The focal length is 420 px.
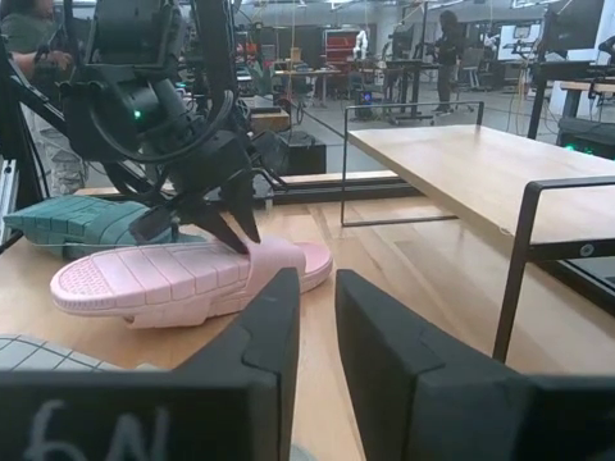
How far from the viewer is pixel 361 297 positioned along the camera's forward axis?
89 millimetres

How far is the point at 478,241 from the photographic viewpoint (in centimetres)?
61.0

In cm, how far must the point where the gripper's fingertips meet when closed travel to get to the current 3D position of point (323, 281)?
39.5

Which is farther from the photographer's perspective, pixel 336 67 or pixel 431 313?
pixel 336 67

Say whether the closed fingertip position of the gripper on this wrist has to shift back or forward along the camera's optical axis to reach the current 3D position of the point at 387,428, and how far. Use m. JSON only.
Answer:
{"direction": "back", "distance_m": 0.037}

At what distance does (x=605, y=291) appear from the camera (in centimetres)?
46.6

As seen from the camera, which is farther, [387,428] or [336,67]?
[336,67]

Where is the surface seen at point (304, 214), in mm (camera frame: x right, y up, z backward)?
(-7, 27, -707)

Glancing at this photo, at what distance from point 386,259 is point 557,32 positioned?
348.4 centimetres

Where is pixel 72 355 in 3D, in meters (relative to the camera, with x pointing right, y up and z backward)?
(-0.165, -0.088, -0.278)

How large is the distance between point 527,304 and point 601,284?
9.0 centimetres

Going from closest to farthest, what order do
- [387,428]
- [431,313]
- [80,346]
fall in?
[387,428]
[80,346]
[431,313]

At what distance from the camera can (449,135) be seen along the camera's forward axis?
22.50 inches

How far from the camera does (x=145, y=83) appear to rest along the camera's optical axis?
1.165 ft

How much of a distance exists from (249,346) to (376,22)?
444.8 centimetres

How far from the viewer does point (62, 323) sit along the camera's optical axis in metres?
0.417

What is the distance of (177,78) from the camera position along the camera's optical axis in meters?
0.381

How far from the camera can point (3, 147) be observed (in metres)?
0.637

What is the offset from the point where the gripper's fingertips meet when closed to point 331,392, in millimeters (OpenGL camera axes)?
(16, -114, -230)

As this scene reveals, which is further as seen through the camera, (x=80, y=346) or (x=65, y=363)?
(x=80, y=346)

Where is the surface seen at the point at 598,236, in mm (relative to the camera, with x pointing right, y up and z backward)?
(168, -3, -251)

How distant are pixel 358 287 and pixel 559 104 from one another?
3865mm

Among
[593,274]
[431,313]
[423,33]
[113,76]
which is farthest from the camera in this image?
[423,33]

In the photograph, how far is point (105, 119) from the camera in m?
0.329

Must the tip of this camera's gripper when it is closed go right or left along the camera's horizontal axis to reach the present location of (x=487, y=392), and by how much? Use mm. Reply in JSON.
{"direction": "right", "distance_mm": 18}

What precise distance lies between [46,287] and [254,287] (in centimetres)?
26.5

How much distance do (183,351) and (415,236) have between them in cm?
38.1
